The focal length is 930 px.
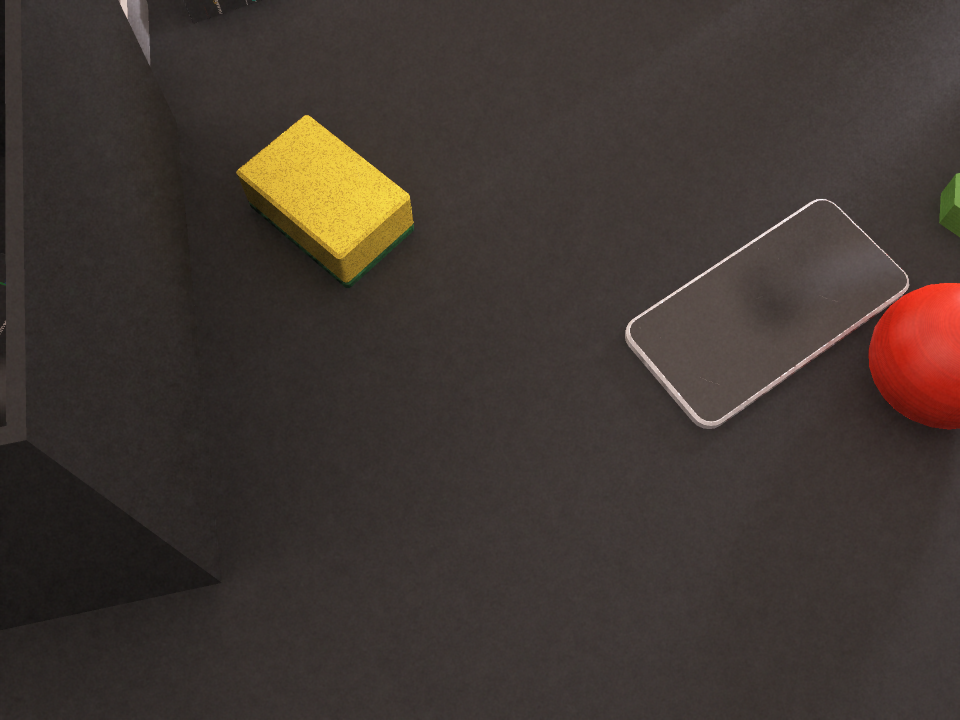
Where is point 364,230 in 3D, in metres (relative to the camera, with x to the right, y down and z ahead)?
(-0.065, -0.072, 0.518)

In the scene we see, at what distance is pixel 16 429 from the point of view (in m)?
0.275

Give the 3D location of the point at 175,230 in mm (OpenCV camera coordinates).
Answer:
(-174, -74, 529)

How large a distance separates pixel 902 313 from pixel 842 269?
7.1cm

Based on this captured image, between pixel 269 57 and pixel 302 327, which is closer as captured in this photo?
pixel 302 327

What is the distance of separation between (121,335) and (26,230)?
0.287 feet

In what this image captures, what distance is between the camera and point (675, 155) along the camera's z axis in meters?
0.582

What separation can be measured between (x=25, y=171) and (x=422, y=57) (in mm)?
350

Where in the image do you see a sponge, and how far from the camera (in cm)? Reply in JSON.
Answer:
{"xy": [327, 200], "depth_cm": 52.6}

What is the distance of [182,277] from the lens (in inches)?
20.61

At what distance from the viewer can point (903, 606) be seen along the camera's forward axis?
466 millimetres

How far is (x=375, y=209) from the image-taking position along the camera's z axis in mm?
524

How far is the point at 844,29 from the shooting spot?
623mm

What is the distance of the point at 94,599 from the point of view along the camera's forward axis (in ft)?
1.480

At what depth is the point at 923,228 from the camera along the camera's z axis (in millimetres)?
558

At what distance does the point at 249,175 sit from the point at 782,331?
0.317 metres

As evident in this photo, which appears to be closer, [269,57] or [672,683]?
[672,683]

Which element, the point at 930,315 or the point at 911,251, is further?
the point at 911,251
